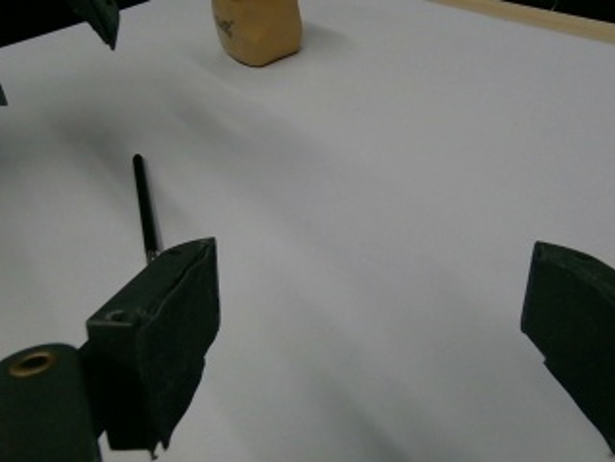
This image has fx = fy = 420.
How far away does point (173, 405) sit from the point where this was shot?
Somewhere near 74 millimeters.
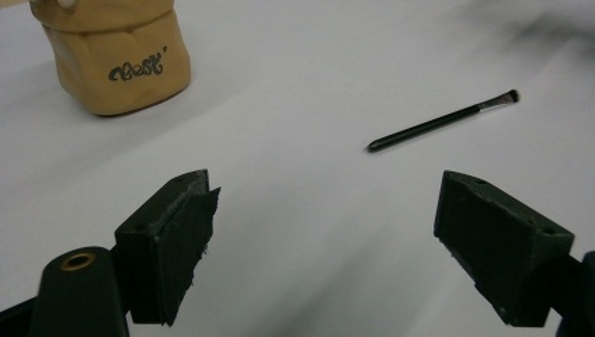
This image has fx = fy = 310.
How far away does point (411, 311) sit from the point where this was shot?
Somewhere near 148 millimeters.
